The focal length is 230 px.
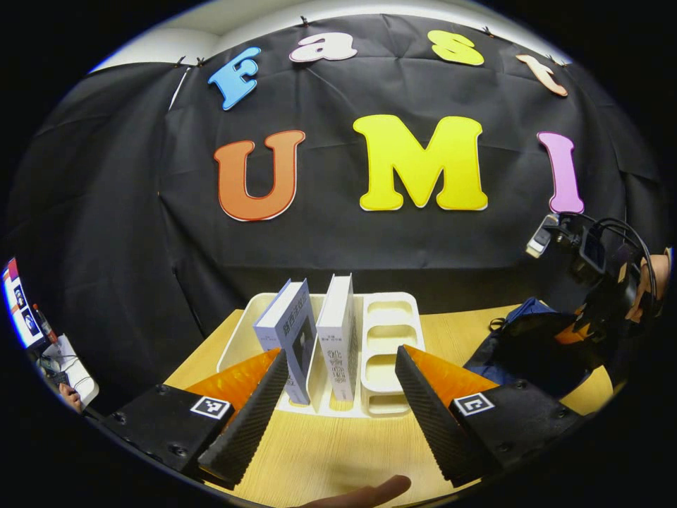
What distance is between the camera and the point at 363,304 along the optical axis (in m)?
0.406

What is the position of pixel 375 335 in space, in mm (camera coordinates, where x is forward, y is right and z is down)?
(338, 60, 150)

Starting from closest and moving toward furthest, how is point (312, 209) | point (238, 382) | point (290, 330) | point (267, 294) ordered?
point (238, 382)
point (290, 330)
point (267, 294)
point (312, 209)

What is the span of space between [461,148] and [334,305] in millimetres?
487

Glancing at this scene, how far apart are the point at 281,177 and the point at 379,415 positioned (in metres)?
0.626

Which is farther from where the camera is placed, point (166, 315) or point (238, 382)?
point (166, 315)

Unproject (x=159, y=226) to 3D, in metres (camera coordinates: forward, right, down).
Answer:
(0.598, -0.634, -0.112)

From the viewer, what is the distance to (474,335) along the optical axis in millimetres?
457

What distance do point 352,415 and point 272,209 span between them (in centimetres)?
56.1

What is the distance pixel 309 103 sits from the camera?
18.67 inches

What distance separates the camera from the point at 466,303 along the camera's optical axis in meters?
0.539

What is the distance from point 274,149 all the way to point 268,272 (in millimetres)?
386

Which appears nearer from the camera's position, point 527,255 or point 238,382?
point 238,382

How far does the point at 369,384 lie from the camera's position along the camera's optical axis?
0.249m

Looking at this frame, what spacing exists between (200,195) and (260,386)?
2.287 feet

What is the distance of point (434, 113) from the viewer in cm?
41.2

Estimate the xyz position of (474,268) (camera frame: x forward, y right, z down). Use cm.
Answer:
(48.9, 34.2, 4.0)

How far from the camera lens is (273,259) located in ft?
1.953

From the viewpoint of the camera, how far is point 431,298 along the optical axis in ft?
1.798

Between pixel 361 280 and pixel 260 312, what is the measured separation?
26.3 cm

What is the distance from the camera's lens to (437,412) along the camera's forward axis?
6.1 cm

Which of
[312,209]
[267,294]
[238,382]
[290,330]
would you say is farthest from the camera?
[312,209]

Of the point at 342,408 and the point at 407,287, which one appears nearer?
the point at 342,408
